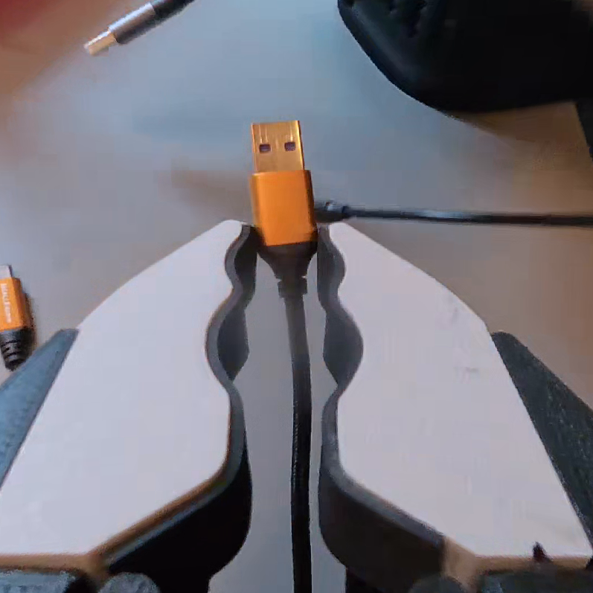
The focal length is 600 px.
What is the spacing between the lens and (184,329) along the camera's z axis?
9.4 centimetres

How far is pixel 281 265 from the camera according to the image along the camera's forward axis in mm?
144

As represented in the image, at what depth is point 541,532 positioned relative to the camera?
0.068 m

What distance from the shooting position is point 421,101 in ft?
1.067

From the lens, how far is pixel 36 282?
0.214m

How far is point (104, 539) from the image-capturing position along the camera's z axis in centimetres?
6.5

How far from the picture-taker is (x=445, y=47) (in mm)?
325

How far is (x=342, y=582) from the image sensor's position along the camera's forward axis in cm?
18.6

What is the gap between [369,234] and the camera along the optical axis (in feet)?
0.871
